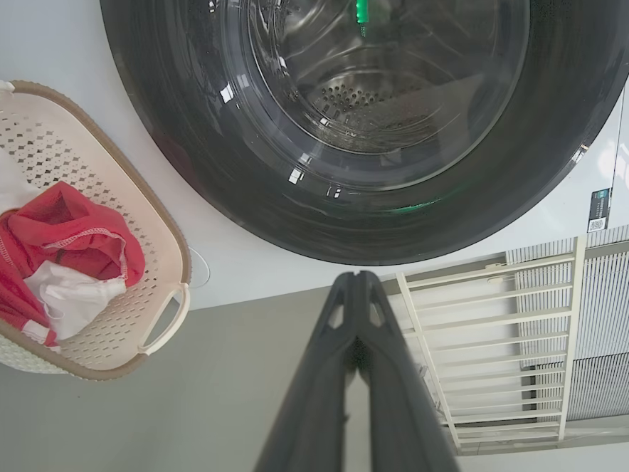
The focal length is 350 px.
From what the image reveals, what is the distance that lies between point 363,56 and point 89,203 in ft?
1.123

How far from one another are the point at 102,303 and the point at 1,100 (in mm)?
232

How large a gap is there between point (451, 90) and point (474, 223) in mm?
157

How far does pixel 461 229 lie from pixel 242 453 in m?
0.680

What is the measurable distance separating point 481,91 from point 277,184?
25.8cm

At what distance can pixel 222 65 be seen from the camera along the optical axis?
40.0cm

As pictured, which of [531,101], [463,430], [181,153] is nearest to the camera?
[531,101]

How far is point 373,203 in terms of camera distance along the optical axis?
43.6 cm

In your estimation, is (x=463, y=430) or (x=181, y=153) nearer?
(x=181, y=153)

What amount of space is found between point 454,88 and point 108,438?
2.151 ft

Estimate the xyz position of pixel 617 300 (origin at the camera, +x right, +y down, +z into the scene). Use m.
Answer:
(1.716, 0.366, 1.740)

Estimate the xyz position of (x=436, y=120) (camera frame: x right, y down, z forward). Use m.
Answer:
(0.146, -0.137, 0.406)

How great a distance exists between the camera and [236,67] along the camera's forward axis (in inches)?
16.25

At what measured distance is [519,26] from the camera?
1.038 feet

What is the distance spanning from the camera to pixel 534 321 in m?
1.867

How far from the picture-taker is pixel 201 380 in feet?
2.306

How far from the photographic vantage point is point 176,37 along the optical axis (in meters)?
0.358

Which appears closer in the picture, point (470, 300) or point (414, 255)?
point (414, 255)

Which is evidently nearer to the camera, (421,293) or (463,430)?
(421,293)

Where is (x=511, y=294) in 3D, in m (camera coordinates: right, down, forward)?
(1.105, 0.330, 1.820)

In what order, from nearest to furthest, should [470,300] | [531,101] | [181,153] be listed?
[531,101] → [181,153] → [470,300]

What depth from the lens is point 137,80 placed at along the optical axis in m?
0.383

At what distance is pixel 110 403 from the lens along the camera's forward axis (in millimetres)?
530
